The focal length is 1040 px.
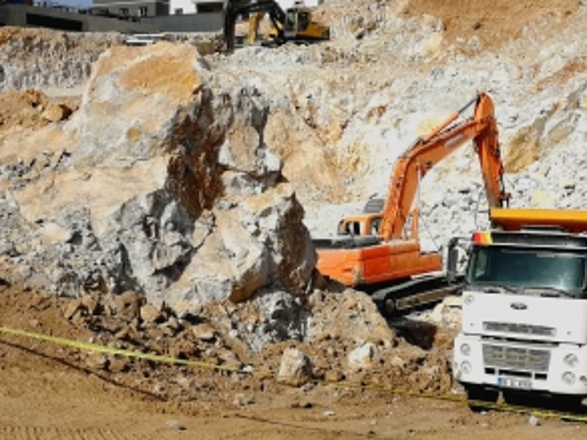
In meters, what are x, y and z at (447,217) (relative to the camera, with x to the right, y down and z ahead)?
(3.77, -0.05, 25.21)

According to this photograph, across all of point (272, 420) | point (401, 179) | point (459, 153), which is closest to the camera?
point (272, 420)

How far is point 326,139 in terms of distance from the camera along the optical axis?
111 ft

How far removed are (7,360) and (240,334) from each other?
10.8 ft

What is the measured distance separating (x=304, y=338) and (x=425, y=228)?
10.7m

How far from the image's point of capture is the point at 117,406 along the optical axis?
466 inches

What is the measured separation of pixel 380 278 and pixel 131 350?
6388 millimetres

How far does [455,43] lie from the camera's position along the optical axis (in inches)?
1458

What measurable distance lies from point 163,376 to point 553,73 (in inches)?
855

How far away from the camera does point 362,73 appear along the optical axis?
3524cm

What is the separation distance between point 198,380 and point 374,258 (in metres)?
5.92

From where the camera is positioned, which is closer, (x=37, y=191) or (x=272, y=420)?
(x=272, y=420)

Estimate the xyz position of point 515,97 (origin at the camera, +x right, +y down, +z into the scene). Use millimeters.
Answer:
(6684, -3691, 30729)

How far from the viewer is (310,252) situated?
16.3 meters

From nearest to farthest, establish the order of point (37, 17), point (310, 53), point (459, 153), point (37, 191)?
point (37, 191)
point (459, 153)
point (310, 53)
point (37, 17)

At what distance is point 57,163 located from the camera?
1564 cm

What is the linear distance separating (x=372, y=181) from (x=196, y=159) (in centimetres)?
1629

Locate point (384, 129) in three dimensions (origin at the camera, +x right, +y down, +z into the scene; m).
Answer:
(2.87, -2.84, 32.31)

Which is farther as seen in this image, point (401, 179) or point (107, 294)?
point (401, 179)

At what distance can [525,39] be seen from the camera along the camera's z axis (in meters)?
35.2

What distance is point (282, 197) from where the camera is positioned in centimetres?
1583

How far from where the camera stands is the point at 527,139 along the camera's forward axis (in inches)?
1108

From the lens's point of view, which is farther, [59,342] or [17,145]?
[17,145]
